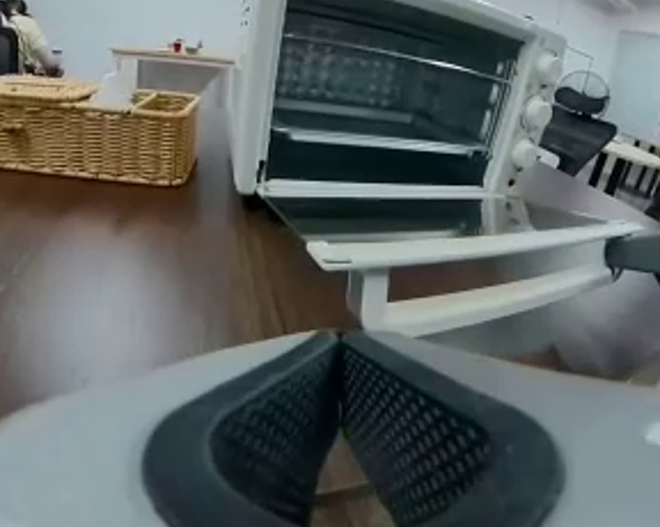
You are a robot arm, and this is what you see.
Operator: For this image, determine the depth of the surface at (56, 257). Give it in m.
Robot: 0.247 metres
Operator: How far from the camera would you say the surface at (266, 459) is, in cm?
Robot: 8.8 centimetres
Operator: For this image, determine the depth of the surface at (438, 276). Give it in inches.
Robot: 12.7 inches
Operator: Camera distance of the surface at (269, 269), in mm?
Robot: 297 millimetres
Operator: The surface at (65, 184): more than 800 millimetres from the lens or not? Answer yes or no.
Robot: no
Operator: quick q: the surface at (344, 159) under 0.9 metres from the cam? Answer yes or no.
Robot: yes
